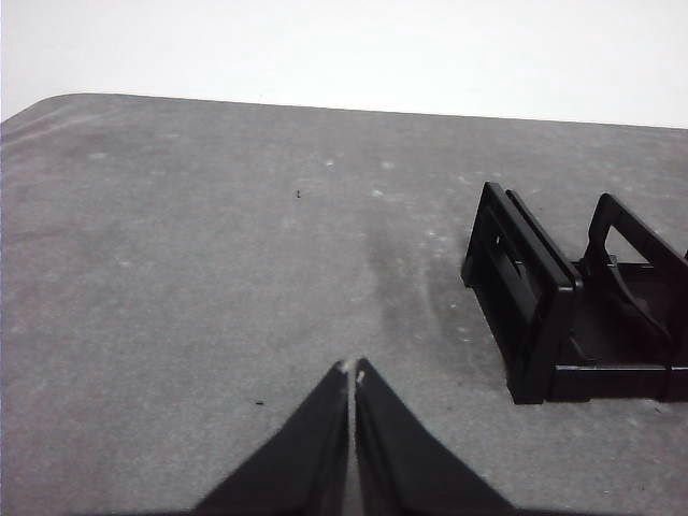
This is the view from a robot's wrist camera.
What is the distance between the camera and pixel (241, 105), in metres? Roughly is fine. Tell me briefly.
The distance between the lens and pixel (241, 105) is 0.69 metres.
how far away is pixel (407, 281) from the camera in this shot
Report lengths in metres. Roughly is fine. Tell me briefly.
From where the picture was taken, pixel (407, 281) is about 0.36 metres away.
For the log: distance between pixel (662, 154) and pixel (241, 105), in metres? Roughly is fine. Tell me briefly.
The distance separating pixel (662, 154) and pixel (241, 105) is roughly 0.57 metres.
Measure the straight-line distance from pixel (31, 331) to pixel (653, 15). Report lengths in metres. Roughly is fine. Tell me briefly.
The actual distance between pixel (31, 331) and pixel (653, 15) is close to 0.79 metres.
